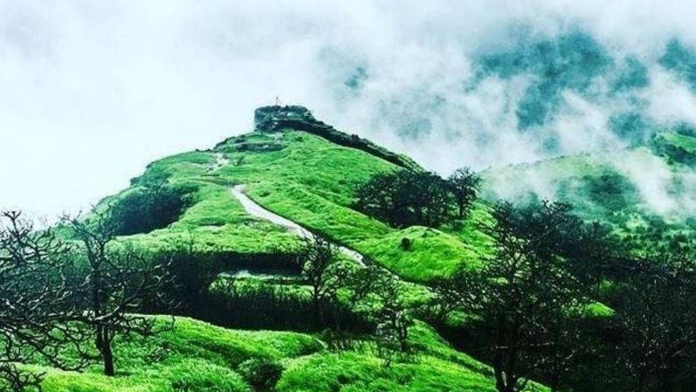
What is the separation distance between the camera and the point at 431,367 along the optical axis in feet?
225

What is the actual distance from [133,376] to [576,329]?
5337 centimetres

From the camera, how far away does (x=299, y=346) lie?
7034 cm

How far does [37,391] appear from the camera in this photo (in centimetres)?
3551

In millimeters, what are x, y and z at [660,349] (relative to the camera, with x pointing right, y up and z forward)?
(33210, -16305, 69054)

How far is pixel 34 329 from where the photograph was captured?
54.0ft

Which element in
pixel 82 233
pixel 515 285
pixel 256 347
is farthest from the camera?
pixel 256 347

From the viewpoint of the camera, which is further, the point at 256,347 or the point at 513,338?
the point at 256,347

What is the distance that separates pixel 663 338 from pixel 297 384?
42226mm

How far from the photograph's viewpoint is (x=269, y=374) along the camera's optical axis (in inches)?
2090

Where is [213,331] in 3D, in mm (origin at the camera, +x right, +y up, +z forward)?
(-13882, -14024, 67019)

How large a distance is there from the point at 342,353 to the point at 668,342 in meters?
37.4

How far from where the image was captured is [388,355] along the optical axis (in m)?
72.4

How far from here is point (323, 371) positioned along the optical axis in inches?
2133

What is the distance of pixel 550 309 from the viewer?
61190 millimetres

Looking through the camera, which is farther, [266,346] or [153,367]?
[266,346]

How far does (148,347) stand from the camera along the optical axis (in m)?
56.8

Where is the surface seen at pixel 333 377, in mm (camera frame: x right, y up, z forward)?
(-1191, -14962, 53560)

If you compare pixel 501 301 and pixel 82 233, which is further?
pixel 501 301

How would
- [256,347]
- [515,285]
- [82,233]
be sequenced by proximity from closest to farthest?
[82,233] < [515,285] < [256,347]

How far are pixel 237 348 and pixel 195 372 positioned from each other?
42.1 feet

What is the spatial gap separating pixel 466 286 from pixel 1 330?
160 feet

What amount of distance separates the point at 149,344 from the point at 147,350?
45.0 inches
